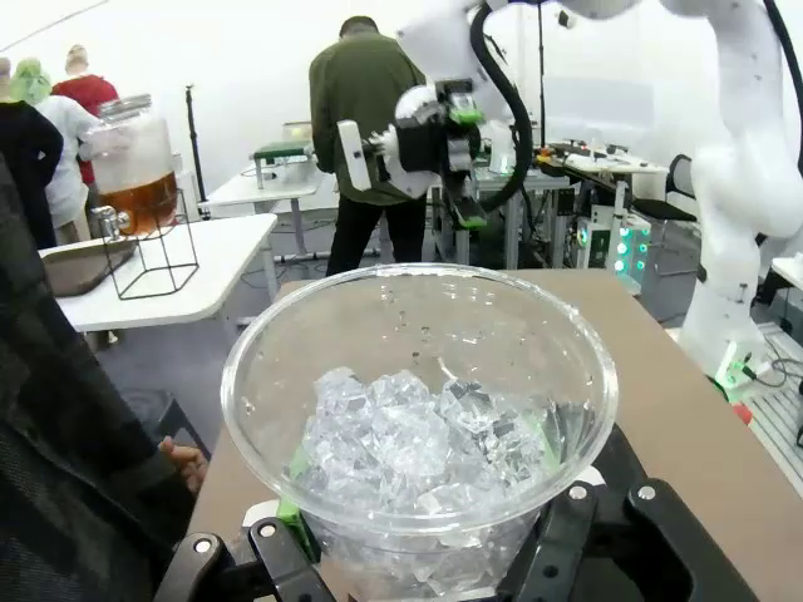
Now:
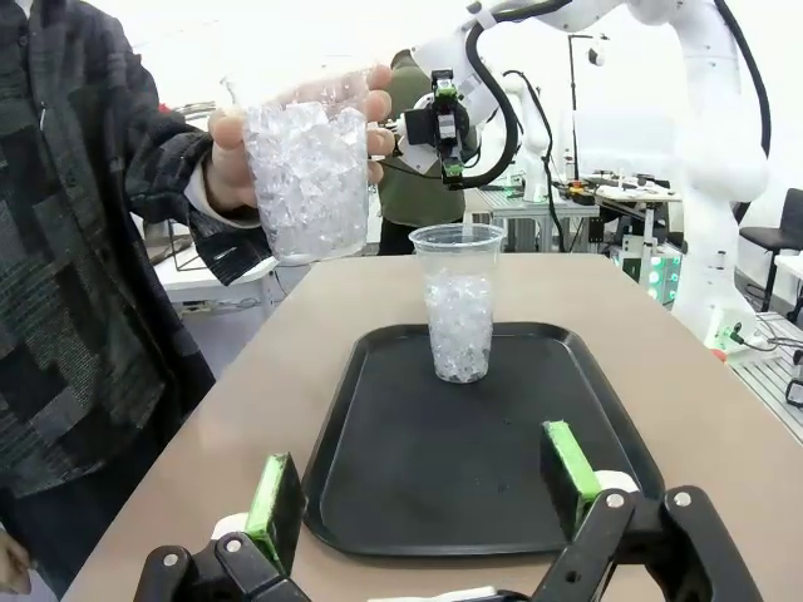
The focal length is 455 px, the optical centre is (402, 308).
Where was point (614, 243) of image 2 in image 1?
[582, 214]
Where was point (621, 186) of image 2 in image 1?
[593, 156]
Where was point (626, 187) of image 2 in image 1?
[597, 157]
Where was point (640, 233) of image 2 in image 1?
[610, 204]
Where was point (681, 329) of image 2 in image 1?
[713, 394]
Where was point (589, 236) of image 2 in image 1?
[558, 209]
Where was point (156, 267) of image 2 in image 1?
[95, 291]
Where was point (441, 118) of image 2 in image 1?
[451, 144]
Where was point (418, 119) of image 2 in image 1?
[418, 140]
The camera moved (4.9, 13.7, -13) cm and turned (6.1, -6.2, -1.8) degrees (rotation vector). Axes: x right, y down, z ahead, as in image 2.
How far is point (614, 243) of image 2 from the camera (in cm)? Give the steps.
In image 1: (582, 214)
Lens distortion: too large to triangulate
Depth: about 252.4 cm
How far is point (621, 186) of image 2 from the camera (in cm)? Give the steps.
In image 1: (593, 156)
Lens distortion: too large to triangulate
Depth: about 228.6 cm
